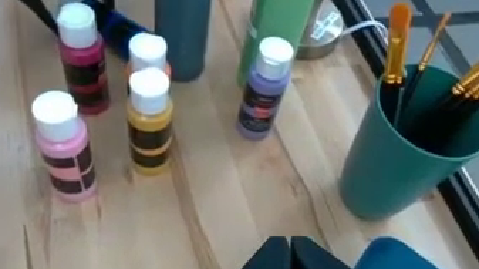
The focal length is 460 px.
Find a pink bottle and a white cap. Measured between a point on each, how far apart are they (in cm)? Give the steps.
Pink bottle: pixel (63, 141), depth ~ 30.3 cm
White cap: pixel (53, 108), depth ~ 29.0 cm
Gap across the image ~ 2.0 cm
Depth gap = 30.3 - 29.0 = 1.3 cm
Total distance = sqrt(gap across the image**2 + depth gap**2) = sqrt(2.0**2 + 1.3**2) = 2.4 cm
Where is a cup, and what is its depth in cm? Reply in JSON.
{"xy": [391, 171], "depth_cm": 33.2}
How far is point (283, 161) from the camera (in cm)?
42.3
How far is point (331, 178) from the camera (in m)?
0.423
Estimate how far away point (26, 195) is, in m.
0.362
